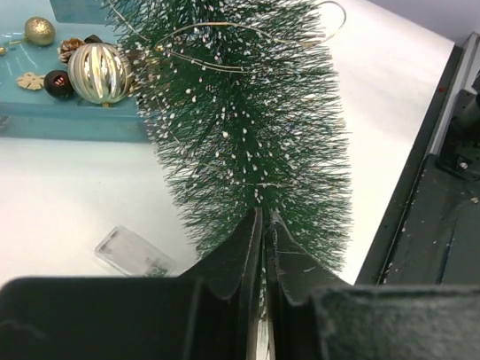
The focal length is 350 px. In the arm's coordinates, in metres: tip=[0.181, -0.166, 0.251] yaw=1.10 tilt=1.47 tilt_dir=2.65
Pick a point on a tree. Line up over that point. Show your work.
Tree: pixel (240, 108)
Where the gripper would land: (229, 327)
Error right in the image ≈ -0.012 m (measured in the arm's xy plane; from this camera angle, the point appears right of the landing spot)
Error up in the image ≈ 0.044 m
Image right, in the arm's axes = (cos(yaw), sin(yaw)) = (cos(1.10), sin(1.10)) = (0.454, 0.891)
Image up, in the arm's axes = (-sin(yaw), cos(yaw)) = (-0.891, 0.454)
Move = error right · image right + error up · image up = -0.012 · (0.454, 0.891) + 0.044 · (-0.891, 0.454) = (-0.045, 0.009) m
Target = tip + move = (0.181, -0.166) + (-0.045, 0.009) = (0.136, -0.157) m
Length of the move = √((-0.045)² + 0.009²) = 0.046 m
Already lined up (within 0.02 m)? 0.046 ≥ 0.02, so no
